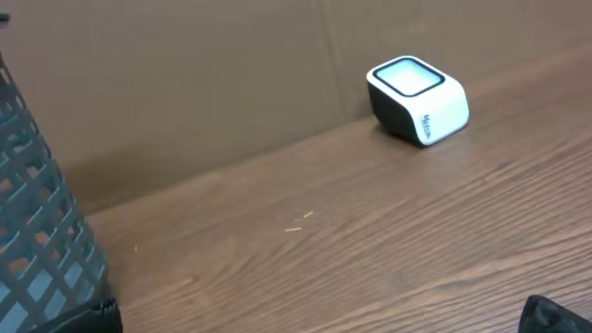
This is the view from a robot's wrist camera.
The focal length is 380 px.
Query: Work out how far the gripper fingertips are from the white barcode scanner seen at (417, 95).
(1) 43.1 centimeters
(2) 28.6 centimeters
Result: (1) 43.1 centimeters
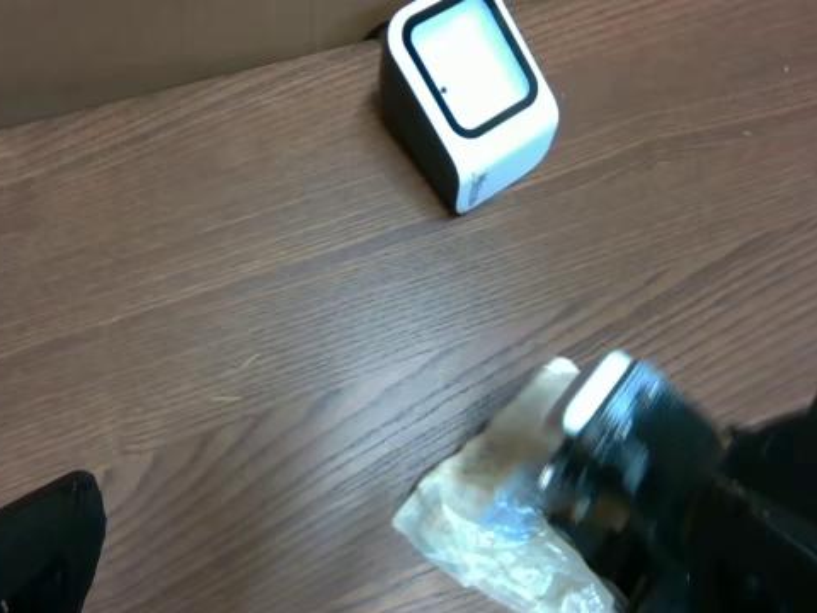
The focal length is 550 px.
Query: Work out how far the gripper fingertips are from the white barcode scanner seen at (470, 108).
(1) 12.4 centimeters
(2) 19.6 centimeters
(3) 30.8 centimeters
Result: (3) 30.8 centimeters
